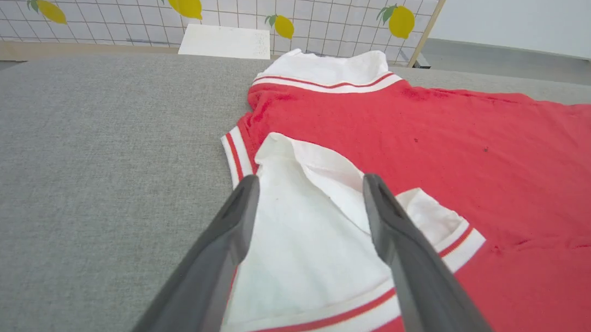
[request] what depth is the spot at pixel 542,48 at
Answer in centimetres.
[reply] Its depth is about 97.3 centimetres.
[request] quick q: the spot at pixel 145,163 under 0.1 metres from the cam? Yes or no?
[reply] No
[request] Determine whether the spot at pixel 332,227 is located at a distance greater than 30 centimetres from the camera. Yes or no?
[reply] No
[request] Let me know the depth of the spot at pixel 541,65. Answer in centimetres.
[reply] Approximately 100.6 centimetres.
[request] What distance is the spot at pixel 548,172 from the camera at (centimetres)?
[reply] The camera is 22.1 centimetres from the spot at pixel 548,172.
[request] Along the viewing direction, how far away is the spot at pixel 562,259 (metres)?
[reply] Maybe 0.174 metres.
